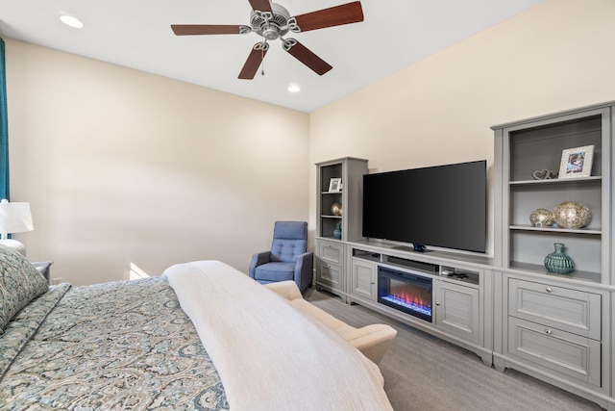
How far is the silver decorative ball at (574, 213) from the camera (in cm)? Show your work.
Edges: (553, 214), (591, 214)
Physical span ≈ 27.6 cm
Apparent span = 591 − 553 = 38 px
Focal length ≈ 270 px
Distance from the camera = focal length × physical span ÷ apparent span = 270 × 27.6 ÷ 38 = 196.1 cm
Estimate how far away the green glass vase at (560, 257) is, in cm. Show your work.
Edges: (558, 242), (558, 274)
Physical span ≈ 23.2 cm
Apparent span = 274 − 242 = 32 px
Distance from the camera = focal length × physical span ÷ apparent span = 270 × 23.2 ÷ 32 = 195.8 cm
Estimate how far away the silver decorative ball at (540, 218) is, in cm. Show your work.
Edges: (529, 217), (554, 217)
Physical span ≈ 19.7 cm
Apparent span = 554 − 529 = 25 px
Distance from the camera = focal length × physical span ÷ apparent span = 270 × 19.7 ÷ 25 = 212.8 cm
